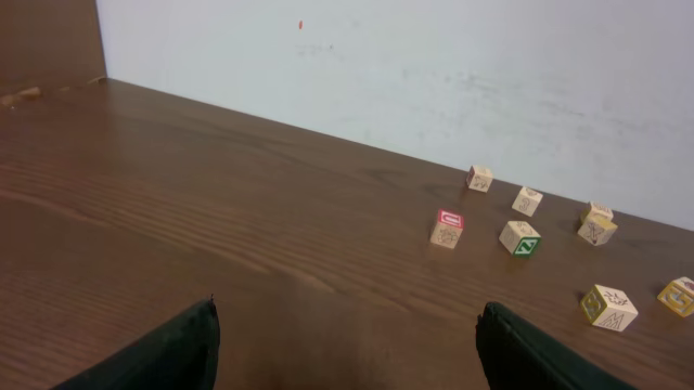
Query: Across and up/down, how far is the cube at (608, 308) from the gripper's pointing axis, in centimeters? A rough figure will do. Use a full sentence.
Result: Aligning the claw with the cube at (608, 308) in the gripper's frame takes 25 cm right and 17 cm down.
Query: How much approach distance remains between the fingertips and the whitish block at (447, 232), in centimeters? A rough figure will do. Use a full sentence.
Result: Projected onto the approach axis, the distance from the fingertips to the whitish block at (447, 232) comes to 28 cm.
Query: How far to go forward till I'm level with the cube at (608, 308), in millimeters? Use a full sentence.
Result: Moving straight along its axis, the tool tip reaches the level of the cube at (608, 308) after 185 mm.
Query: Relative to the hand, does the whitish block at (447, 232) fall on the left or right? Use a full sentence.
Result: Measured against the claw, the whitish block at (447, 232) lies right.
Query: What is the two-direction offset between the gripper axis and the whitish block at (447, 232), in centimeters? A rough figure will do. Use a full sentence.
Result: Aligning the claw with the whitish block at (447, 232) in the tool frame takes 11 cm right and 15 cm down.
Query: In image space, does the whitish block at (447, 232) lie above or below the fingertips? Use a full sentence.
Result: The whitish block at (447, 232) appears above the fingertips in the camera image.
